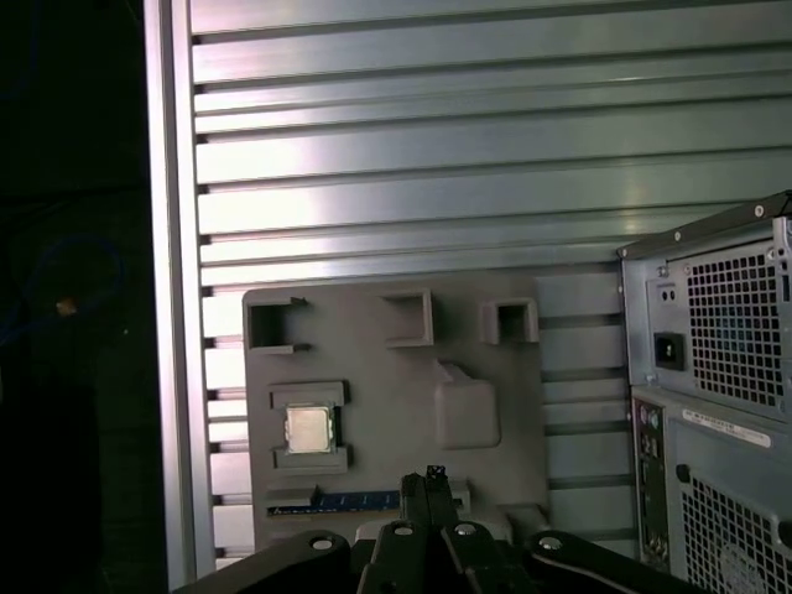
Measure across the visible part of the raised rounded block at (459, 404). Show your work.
Actual span ~ 2.8 cm
Endpoints: (434, 406), (496, 403)
Apparent span = sqrt((496 - 434)**2 + (406 - 403)**2) = 62 px
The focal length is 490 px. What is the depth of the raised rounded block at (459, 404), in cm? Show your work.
Depth = focal length * actual span / apparent span = 490 * 2.8 / 62 = 22.1 cm
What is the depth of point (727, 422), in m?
0.242
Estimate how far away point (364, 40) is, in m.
0.379
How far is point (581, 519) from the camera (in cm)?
36.0
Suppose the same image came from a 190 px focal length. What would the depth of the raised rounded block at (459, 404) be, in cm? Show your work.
Depth = focal length * actual span / apparent span = 190 * 2.8 / 62 = 8.6 cm
